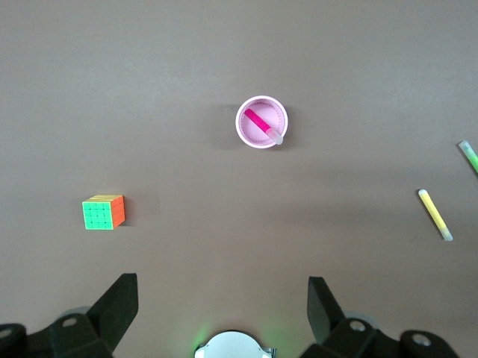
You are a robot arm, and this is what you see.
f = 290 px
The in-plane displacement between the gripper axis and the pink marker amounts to 5.5 centimetres to the right and 12.7 centimetres up.
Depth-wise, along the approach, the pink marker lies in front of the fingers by 36.9 centimetres.
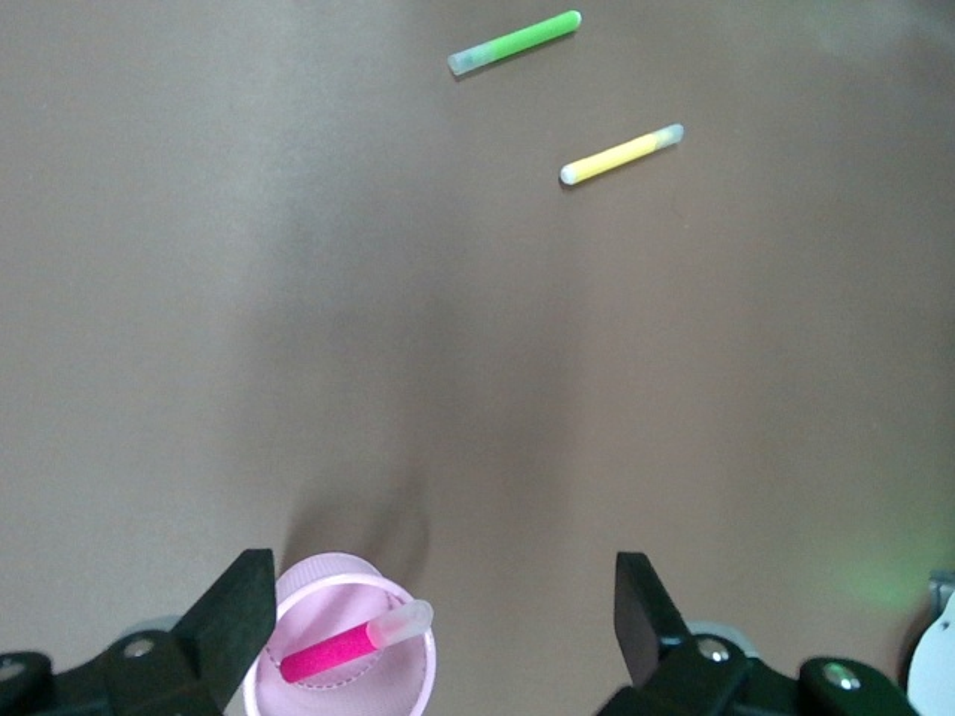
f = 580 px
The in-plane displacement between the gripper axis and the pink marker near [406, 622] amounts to 2.6 centimetres to the left and 7.2 centimetres down.
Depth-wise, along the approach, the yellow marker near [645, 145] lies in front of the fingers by 35.1 centimetres.
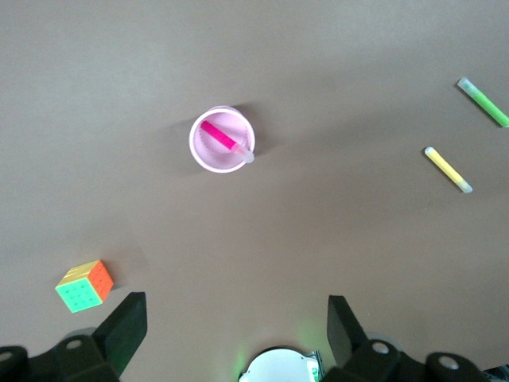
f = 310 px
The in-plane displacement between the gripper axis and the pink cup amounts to 6.8 centimetres to the left and 9.9 centimetres up.
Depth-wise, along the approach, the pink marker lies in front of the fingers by 33.5 centimetres.
